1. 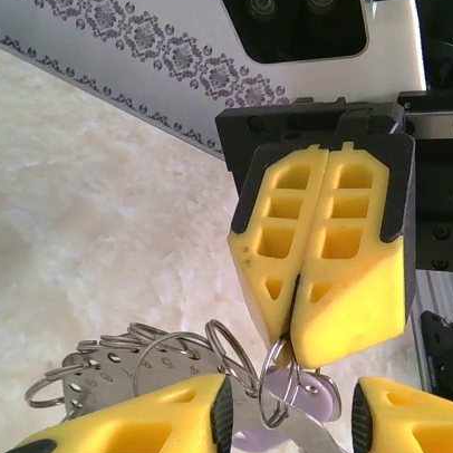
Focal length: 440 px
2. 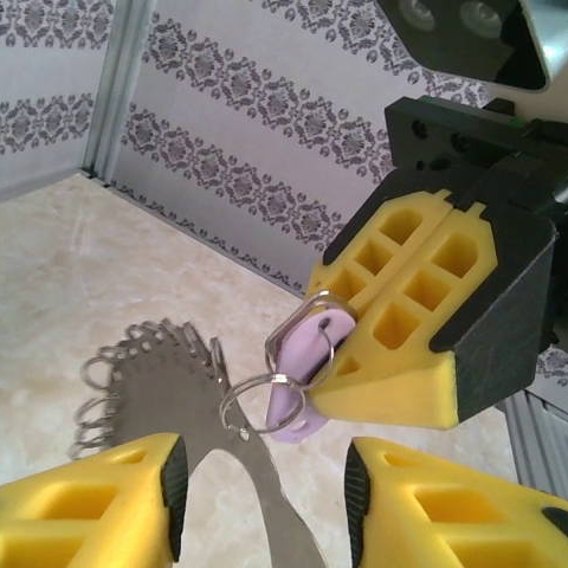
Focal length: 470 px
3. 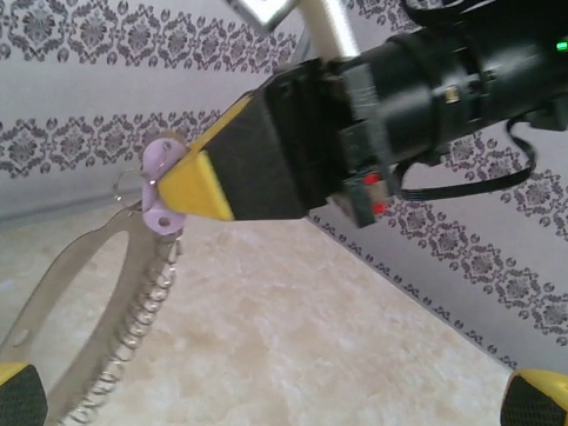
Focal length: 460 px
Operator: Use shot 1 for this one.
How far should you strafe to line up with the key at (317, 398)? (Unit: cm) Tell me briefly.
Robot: 0.7 cm right, approximately.
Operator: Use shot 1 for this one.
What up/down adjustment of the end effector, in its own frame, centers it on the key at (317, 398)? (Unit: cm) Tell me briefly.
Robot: Looks like 2.9 cm down.
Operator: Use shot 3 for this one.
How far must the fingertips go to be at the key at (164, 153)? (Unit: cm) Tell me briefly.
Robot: My estimate: 15.4 cm.
